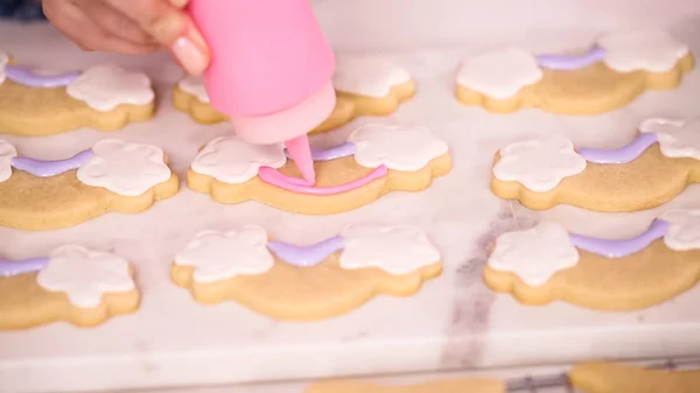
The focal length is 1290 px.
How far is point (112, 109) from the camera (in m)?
0.509
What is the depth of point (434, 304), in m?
0.436
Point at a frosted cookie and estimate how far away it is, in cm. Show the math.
Pixel: (305, 269)
Edges: (172, 274), (440, 265)
Size in the image = √((440 − 172)² + (274 − 265)²) = 268 px
Actual size ≈ 9.2 cm
Distance = focal length × actual size ÷ size in the image = 1290 × 9.2 ÷ 268 = 44.3 cm
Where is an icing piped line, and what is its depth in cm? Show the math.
Pixel: (312, 188)
Edges: (260, 177), (387, 174)
Size in the image = √((387 − 260)² + (177 − 174)²) = 127 px
Actual size ≈ 4.7 cm
Distance = focal length × actual size ÷ size in the image = 1290 × 4.7 ÷ 127 = 47.7 cm
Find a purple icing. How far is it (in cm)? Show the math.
Pixel: (623, 244)
Edges: (576, 247), (667, 231)
Size in the image = √((667 − 576)² + (247 − 231)²) = 92 px
Actual size ≈ 3.2 cm
Distance = focal length × actual size ÷ size in the image = 1290 × 3.2 ÷ 92 = 44.9 cm
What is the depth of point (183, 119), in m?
0.513
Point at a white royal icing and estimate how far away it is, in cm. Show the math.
Pixel: (396, 147)
Edges: (348, 140), (447, 149)
Size in the image = √((447 − 348)² + (149 − 140)²) = 99 px
Actual size ≈ 3.8 cm
Distance = focal length × actual size ÷ size in the image = 1290 × 3.8 ÷ 99 = 49.5 cm
